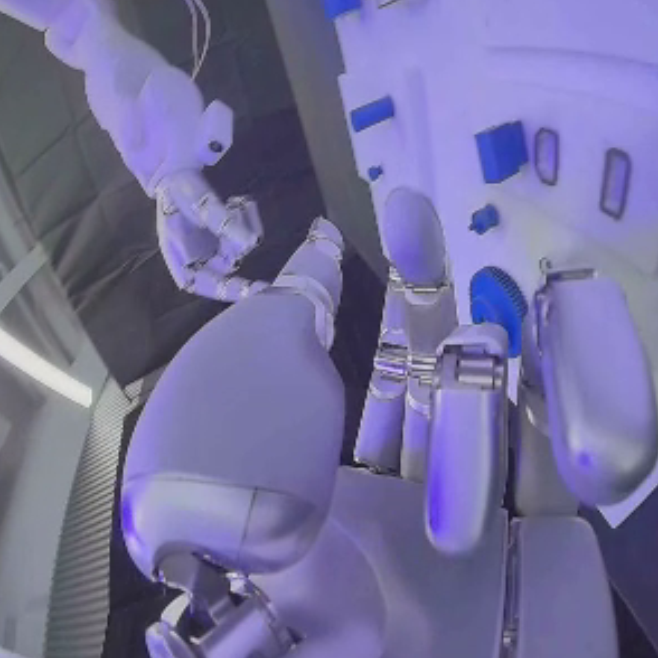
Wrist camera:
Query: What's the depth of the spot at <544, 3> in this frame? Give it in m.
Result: I'd estimate 0.075 m.
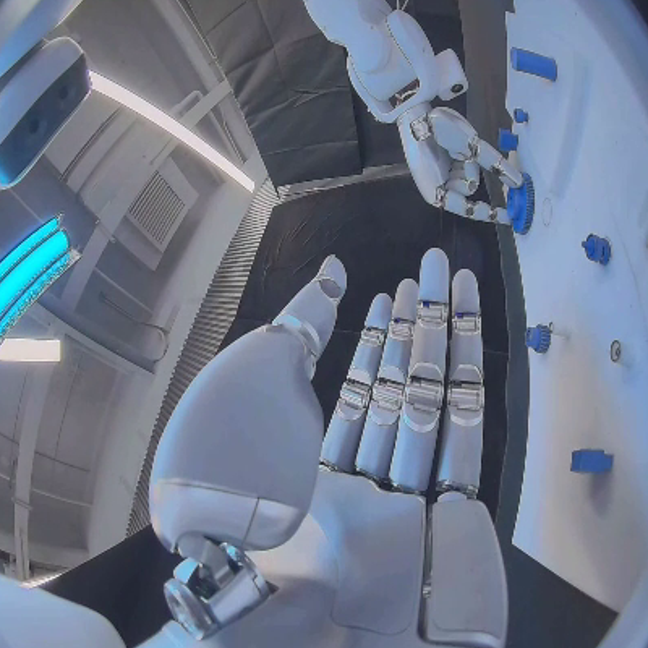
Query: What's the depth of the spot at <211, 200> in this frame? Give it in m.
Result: I'd estimate 2.017 m.
